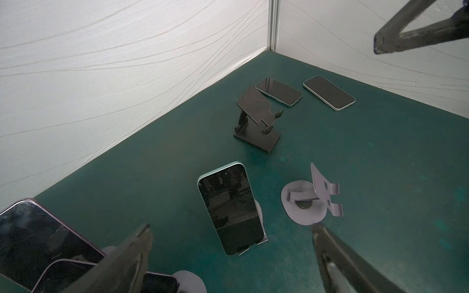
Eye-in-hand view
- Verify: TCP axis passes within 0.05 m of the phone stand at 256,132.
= No.
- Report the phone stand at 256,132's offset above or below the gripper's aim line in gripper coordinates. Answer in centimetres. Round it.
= down 10
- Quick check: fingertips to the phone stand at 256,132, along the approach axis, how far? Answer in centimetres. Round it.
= 35
